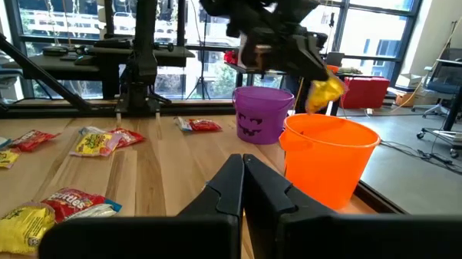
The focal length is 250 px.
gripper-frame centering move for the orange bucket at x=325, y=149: 13.1 cm right, 9.9 cm down
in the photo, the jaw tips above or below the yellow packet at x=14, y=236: above
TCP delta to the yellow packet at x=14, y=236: 23.8 cm left, 15.7 cm down, 11.3 cm forward
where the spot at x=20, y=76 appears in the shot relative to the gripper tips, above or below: above
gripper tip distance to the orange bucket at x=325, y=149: 26.8 cm
